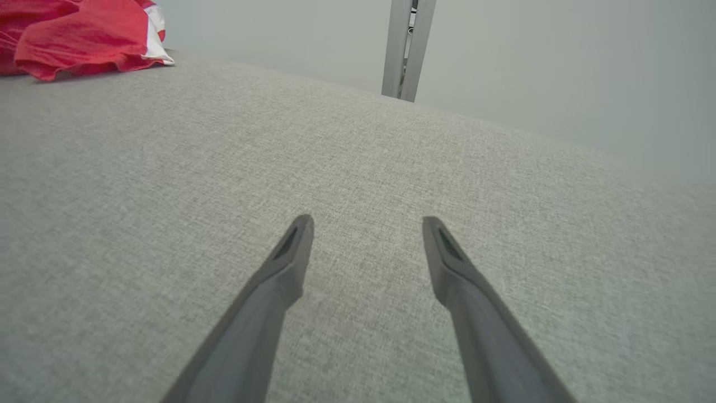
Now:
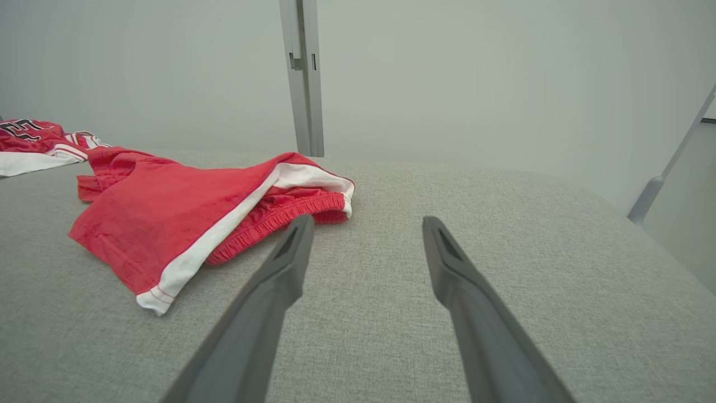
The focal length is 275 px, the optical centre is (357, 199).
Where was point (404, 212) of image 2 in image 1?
[613, 253]
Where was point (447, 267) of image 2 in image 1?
on the gripper
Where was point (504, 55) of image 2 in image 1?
out of view
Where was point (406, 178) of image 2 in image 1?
[588, 171]
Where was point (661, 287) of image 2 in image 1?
out of view
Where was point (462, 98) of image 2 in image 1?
[649, 57]
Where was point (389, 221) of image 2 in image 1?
[588, 270]
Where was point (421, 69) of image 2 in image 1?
out of view
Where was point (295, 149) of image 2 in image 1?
[379, 90]
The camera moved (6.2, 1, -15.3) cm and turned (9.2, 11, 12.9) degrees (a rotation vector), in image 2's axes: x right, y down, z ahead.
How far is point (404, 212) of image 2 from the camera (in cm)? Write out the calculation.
In image 1: (613, 253)
Lens distortion: too large to triangulate
Depth by eye ≈ 31.9 cm
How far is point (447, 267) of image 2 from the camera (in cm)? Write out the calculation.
In image 1: it moves with the camera, so can't triangulate
Depth by eye ≈ 8.2 cm
